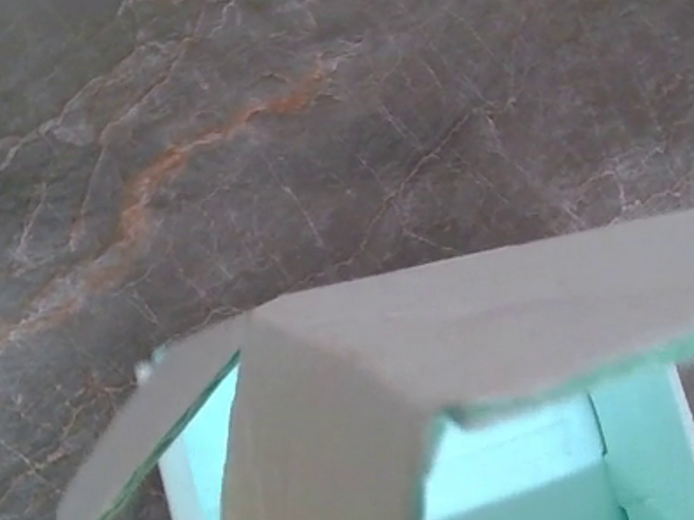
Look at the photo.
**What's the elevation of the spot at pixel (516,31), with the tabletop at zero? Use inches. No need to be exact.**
Approximately 0 in

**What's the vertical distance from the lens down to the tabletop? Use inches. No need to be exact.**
Approximately 8 in

